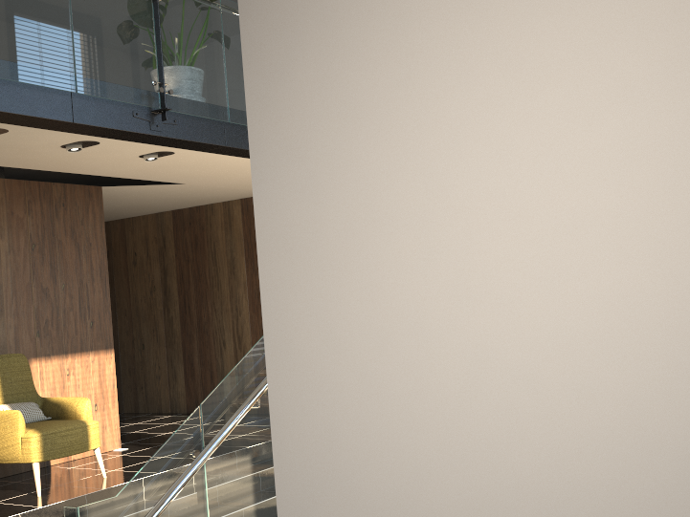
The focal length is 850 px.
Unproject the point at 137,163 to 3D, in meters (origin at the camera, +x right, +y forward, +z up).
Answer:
(-1.85, 7.72, 0.84)

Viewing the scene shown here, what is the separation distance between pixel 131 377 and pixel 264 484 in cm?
764

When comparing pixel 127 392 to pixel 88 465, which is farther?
pixel 127 392

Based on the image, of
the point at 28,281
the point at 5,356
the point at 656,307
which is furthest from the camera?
the point at 28,281

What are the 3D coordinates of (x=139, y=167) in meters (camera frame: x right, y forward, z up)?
(-1.88, 7.93, 0.83)

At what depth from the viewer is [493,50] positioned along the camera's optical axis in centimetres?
55

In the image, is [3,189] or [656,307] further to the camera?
[3,189]

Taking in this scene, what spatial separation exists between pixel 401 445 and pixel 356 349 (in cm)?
8

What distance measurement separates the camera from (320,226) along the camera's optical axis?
62 cm

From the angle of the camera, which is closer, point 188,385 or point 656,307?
point 656,307

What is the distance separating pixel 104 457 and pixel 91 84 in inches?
155

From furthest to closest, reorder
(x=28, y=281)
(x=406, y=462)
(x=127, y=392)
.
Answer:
(x=127, y=392), (x=28, y=281), (x=406, y=462)

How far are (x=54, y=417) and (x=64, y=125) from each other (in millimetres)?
2845

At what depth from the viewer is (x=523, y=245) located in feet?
1.75

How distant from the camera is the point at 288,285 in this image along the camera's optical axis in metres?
0.64

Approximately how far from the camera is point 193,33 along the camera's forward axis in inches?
269

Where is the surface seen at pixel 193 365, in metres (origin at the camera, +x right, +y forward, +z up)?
(-1.97, 11.18, -1.40)

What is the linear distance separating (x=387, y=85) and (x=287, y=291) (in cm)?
17

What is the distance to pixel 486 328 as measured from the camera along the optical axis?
55 centimetres

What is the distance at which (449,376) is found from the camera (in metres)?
0.56

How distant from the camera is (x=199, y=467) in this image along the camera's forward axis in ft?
13.5

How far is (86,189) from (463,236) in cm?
862

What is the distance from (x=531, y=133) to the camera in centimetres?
53
